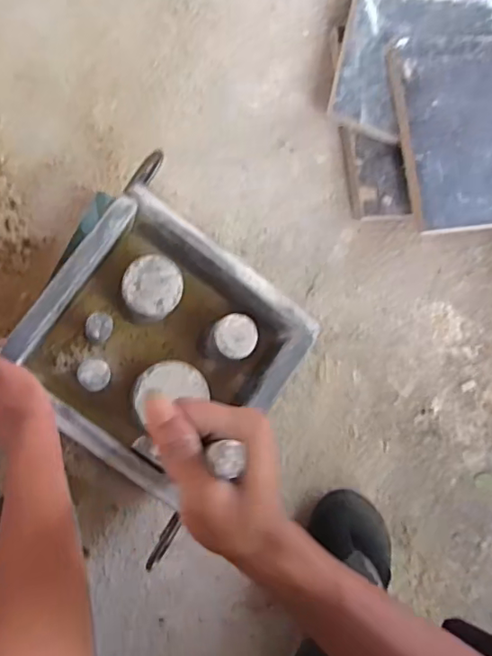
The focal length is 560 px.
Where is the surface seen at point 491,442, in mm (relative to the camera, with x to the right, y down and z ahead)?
(312, 154, 773)

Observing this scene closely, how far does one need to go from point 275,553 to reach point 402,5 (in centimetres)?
72.4

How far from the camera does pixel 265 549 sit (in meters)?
0.321

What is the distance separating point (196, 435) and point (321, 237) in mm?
485

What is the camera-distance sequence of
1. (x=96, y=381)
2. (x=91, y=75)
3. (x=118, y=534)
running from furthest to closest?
(x=91, y=75) → (x=118, y=534) → (x=96, y=381)

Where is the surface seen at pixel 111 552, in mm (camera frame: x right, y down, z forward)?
(-157, 262, 614)

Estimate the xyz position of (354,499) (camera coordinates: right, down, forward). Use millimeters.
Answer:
(128, 212, 690)

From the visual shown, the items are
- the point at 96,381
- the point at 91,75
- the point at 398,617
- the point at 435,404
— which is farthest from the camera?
the point at 435,404

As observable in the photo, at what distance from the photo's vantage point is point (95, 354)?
1.927 ft

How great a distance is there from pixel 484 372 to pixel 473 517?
0.188 m

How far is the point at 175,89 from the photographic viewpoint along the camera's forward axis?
705 millimetres

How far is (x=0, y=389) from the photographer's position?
18.22 inches

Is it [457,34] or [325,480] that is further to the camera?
[457,34]

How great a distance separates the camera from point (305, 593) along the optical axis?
0.329 meters

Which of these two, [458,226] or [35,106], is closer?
[35,106]

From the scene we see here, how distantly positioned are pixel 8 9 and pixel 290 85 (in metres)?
0.351

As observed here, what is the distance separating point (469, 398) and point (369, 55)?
0.448m

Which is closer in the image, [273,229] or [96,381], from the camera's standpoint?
[96,381]

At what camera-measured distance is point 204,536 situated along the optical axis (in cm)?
30.4

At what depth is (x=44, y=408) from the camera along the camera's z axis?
0.473 meters

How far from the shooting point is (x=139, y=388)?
53.2 cm

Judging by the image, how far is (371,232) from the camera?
760mm
